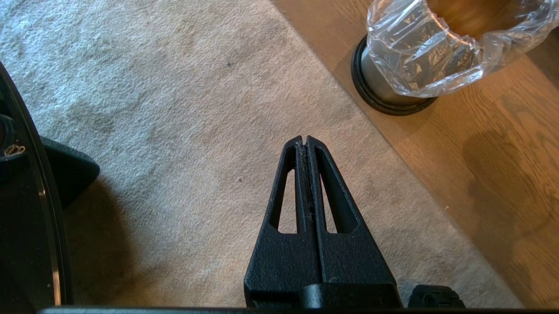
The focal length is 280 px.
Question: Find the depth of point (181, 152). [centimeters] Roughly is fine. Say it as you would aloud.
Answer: Sixty-eight centimetres

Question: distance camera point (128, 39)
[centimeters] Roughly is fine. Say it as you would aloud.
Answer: Seventy-one centimetres

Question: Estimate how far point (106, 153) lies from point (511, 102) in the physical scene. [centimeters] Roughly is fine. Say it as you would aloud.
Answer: One hundred centimetres

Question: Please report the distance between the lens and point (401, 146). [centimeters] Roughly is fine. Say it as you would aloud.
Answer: Sixty-nine centimetres

